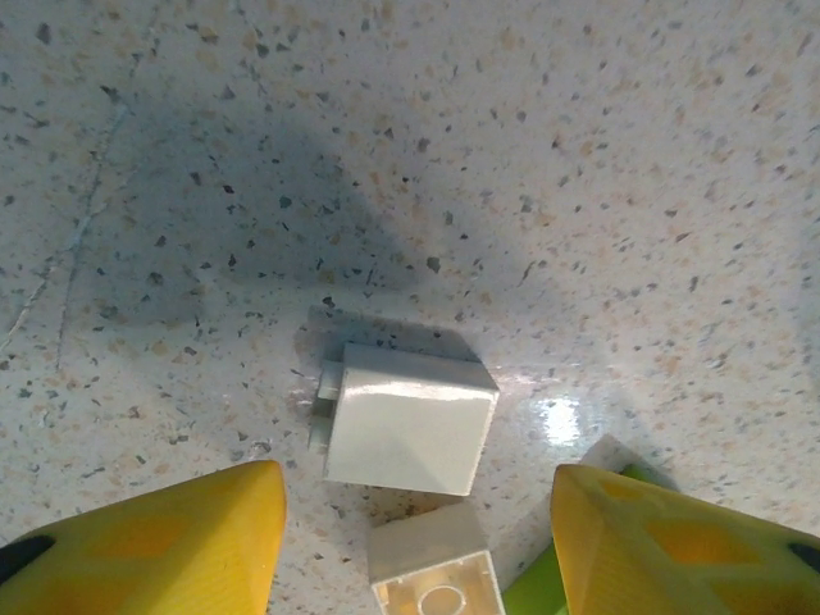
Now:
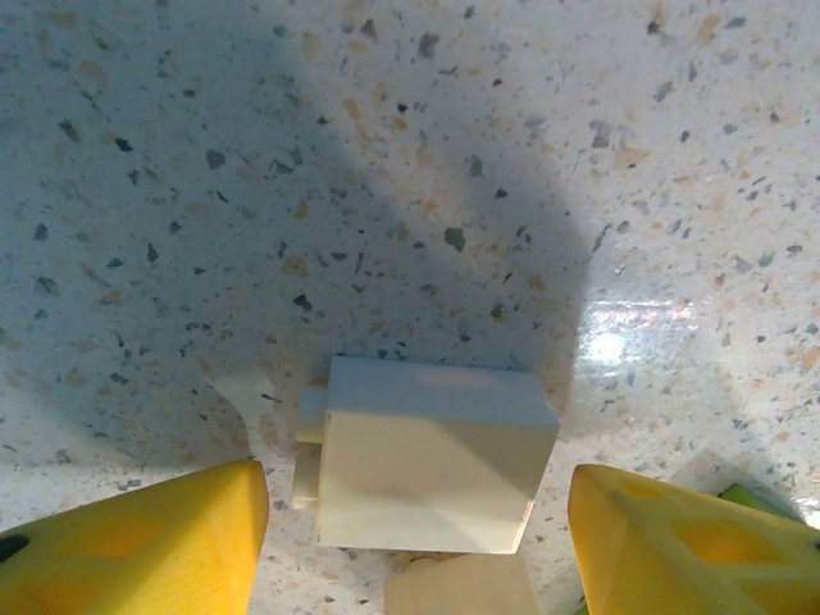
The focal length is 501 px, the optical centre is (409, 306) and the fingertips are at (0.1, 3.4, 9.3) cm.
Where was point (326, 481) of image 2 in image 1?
[336, 431]
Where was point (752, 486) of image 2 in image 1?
[643, 466]
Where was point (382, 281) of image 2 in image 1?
[384, 290]
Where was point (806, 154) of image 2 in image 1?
[652, 225]
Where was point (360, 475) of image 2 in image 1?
[361, 430]
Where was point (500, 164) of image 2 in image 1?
[464, 218]
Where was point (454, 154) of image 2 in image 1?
[435, 209]
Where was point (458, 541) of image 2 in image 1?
[426, 482]
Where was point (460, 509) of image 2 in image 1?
[430, 456]
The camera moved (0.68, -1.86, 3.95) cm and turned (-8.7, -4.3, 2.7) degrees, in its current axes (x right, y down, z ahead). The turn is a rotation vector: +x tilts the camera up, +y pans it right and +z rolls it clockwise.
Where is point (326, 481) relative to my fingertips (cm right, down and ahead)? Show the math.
Same point in image 1: (336, 431)
Lens distortion: small
Corrected for the turn = (336, 431) rotated by (8.7, 4.3, -2.7) degrees = (379, 354)
Disparity in y = 354 - 481 = -127 px
Pixels from centre = 354 - 306 = 48 px
Depth = (focal length * move down - pixels from centre * move ahead) / disparity = (501 * (-1.86) - 48 * 3.95) / (-127) = (-931.86 - 189.6) / (-127) = -1121.46 / (-127) = 8.8 cm
Right of the camera = (x - centre x) * depth / focal length = (326 - 409) * 8.8 / 501 = -1.5 cm
Down from the camera = (y - centre y) * depth / focal length = (481 - 306) * 8.8 / 501 = 3.1 cm
From the fingertips = (right, down, depth) - fingertips = (-1.5, 3.1, 8.8) - (0.1, 3.4, 9.3) = (-1.6, -0.3, -0.5) cm
Would closing now pinch that exact spot? yes
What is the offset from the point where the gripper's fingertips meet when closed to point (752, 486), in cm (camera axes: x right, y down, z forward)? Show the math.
Same point in image 1: (643, 466)
Lens distortion: small
Corrected for the turn = (643, 466) rotated by (8.7, 4.3, -2.7) degrees = (687, 378)
Disparity in y = 378 - 486 = -108 px
Pixels from centre = 378 - 306 = 72 px
Depth = (focal length * move down - pixels from centre * move ahead) / disparity = (501 * (-1.86) - 72 * 3.95) / (-108) = (-931.86 - 284.4) / (-108) = -1216.26 / (-108) = 11.3 cm
Right of the camera ~ 7.9 cm
Down from the camera ~ 4.1 cm
From the fingertips = (right, down, depth) - fingertips = (7.9, 4.1, 11.3) - (0.1, 3.4, 9.3) = (7.8, 0.7, 2.0) cm
Would closing now pinch that exact spot? no
